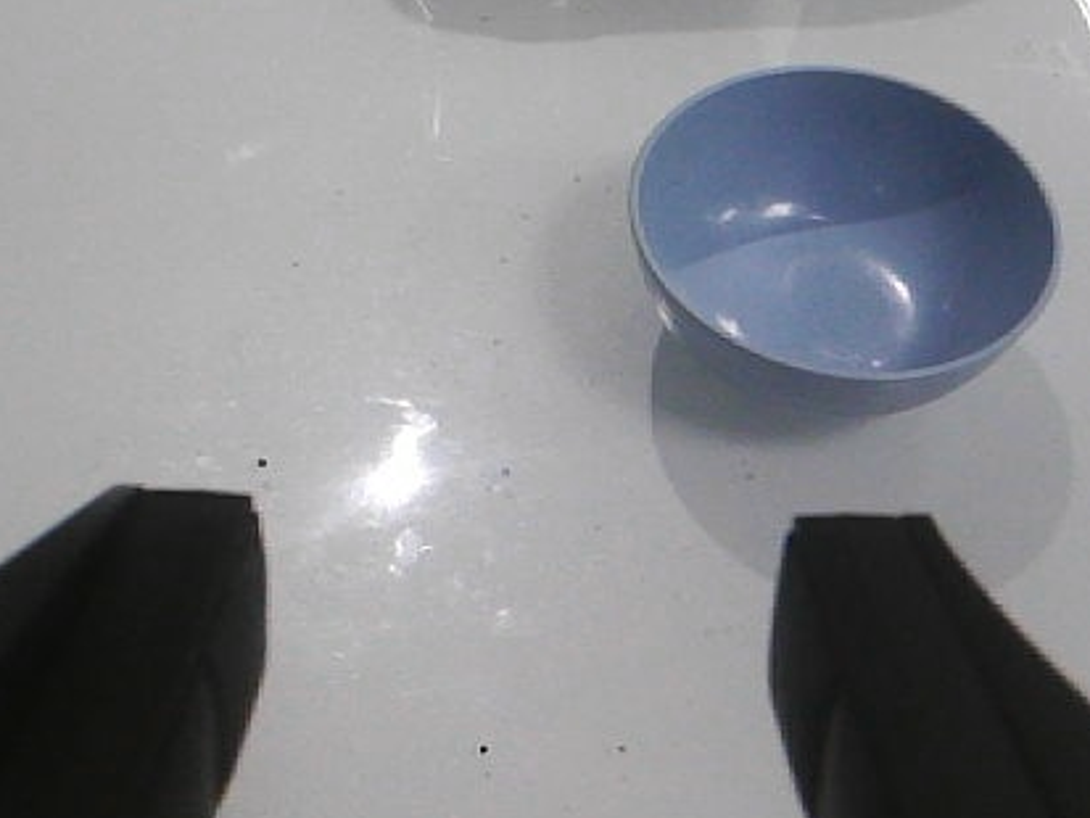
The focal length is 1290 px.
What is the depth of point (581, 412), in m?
0.43
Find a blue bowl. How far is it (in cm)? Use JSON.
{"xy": [845, 244], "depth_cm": 46.5}
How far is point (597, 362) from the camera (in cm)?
44.1
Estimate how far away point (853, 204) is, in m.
0.47
